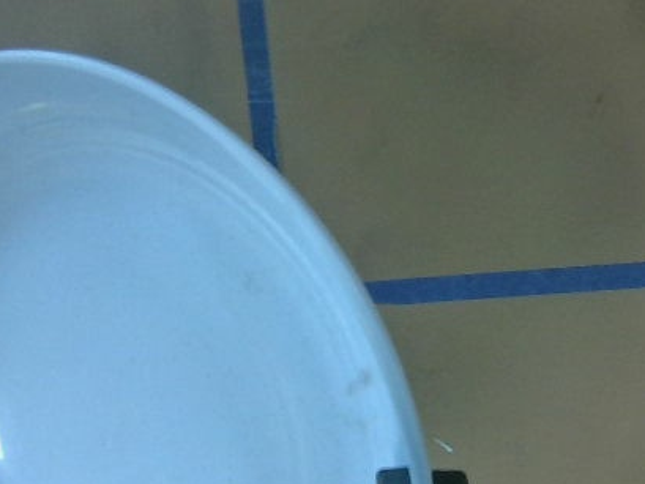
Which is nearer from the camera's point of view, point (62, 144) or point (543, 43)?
point (62, 144)

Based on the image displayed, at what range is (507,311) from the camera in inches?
10.92

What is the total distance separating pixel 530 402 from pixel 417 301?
0.059 metres

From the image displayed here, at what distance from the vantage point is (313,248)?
154 mm

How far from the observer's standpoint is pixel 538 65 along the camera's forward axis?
26.8 cm

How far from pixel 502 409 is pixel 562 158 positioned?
0.099m

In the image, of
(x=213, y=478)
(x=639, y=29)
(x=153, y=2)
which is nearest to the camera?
(x=213, y=478)

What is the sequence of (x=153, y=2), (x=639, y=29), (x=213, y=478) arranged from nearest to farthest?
(x=213, y=478) → (x=639, y=29) → (x=153, y=2)

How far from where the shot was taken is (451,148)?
0.903 ft

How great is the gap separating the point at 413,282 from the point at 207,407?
127mm

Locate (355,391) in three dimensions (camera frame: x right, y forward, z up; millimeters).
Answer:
(7, 154, -32)

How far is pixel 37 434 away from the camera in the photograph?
0.193 metres

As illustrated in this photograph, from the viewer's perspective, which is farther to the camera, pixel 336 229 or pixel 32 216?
pixel 336 229

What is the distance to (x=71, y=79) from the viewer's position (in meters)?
0.171

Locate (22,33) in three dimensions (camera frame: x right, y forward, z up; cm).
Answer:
(-11.6, 29.3, 8.1)

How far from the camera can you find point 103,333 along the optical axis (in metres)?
0.182

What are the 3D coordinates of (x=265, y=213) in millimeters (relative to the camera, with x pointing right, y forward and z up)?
(-12, 157, 6)

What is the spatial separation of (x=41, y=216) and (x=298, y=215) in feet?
0.223

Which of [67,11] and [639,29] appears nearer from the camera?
[639,29]

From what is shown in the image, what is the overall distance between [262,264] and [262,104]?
13.6 centimetres

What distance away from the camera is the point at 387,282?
0.283 meters

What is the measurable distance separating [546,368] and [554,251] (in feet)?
0.148

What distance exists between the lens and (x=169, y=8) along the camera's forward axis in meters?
0.284
